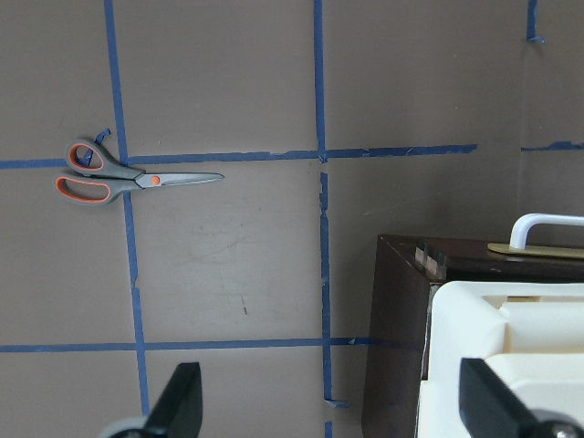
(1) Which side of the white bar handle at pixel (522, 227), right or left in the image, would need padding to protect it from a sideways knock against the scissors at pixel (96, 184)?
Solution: left
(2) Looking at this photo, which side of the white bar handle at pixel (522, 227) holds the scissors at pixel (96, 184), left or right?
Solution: left
